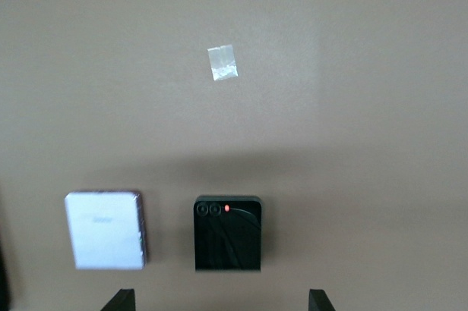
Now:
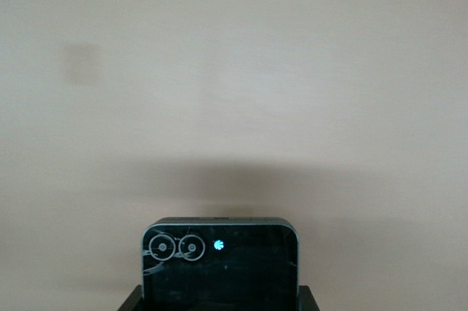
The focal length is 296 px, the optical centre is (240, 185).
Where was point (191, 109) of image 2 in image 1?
[312, 80]
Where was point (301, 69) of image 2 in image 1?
[392, 32]
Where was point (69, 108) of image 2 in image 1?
[217, 98]
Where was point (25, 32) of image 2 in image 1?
[178, 46]
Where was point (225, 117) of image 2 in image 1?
[338, 81]
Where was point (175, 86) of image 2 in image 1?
[298, 65]
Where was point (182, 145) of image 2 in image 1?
[308, 109]
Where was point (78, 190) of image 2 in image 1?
[231, 160]
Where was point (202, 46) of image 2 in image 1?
[314, 30]
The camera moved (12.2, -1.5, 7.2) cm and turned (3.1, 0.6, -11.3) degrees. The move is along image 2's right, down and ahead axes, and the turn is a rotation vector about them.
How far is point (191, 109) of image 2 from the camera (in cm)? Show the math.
Match in image 1: (312, 80)
Lens distortion: small
With the camera's turn undone = (312, 80) rotated by (-3.1, -0.6, 11.3) degrees = (325, 113)
Shift in x = 325 - 191 = 134 px
Pixels from centre = 325 - 240 = 85 px
Depth = (focal length * move right - pixels from centre * move ahead) / shift = (296 * 12.2 - 85 * 7.2) / 134 = (3611.2 - 612) / 134 = 2999.2 / 134 = 22.4 cm
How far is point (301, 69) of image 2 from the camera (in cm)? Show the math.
Match in image 1: (392, 32)
Lens distortion: small
With the camera's turn undone = (392, 32) rotated by (-3.1, -0.6, 11.3) degrees = (409, 84)
Shift in x = 409 - 301 = 108 px
Pixels from centre = 409 - 240 = 169 px
Depth = (focal length * move right - pixels from centre * move ahead) / shift = (296 * 12.2 - 169 * 7.2) / 108 = (3611.2 - 1216.8) / 108 = 2394.4 / 108 = 22.2 cm
